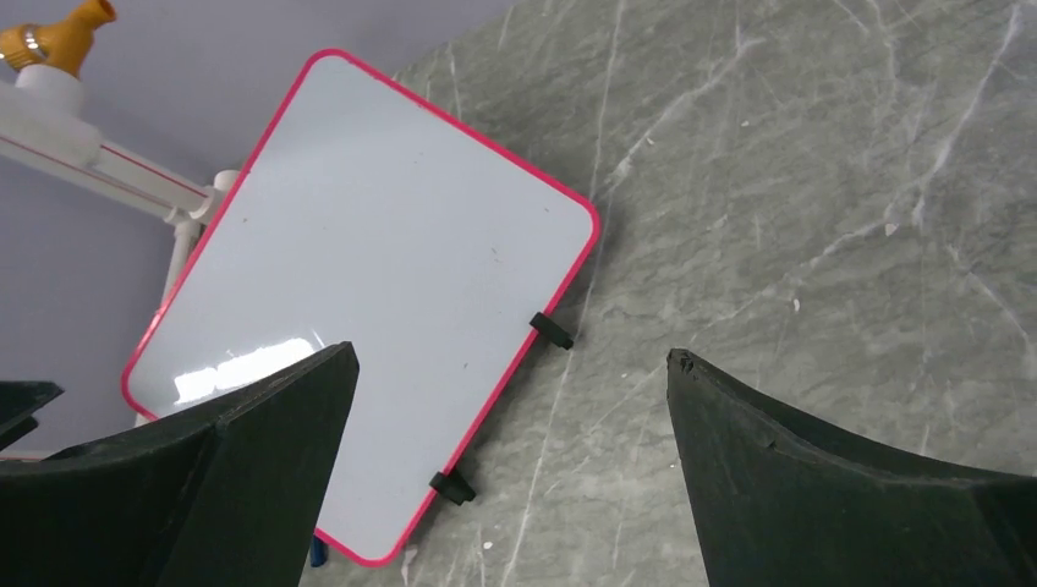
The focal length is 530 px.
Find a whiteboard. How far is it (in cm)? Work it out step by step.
Position in the image: (394, 241)
Endpoints: (214, 220), (495, 395)
Size in the image = sqrt((495 - 214)**2 + (395 - 220)**2) = 331 px
True size ~ 27.5 cm
Distance from the camera = focal length * true size / size in the image = 530 * 27.5 / 331 = 44.0 cm
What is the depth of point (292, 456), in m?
0.109
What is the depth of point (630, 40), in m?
0.504
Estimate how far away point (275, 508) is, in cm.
10.2
